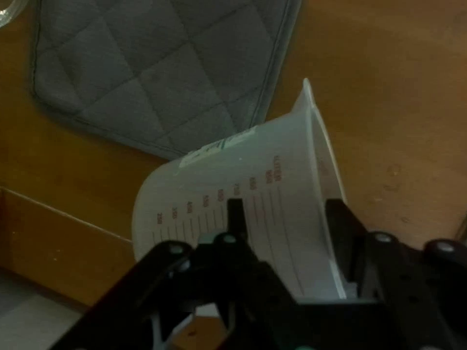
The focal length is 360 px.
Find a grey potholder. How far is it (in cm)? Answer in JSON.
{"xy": [155, 72], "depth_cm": 28.4}
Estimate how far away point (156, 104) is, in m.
0.289
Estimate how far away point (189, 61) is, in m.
0.277
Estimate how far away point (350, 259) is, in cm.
13.7
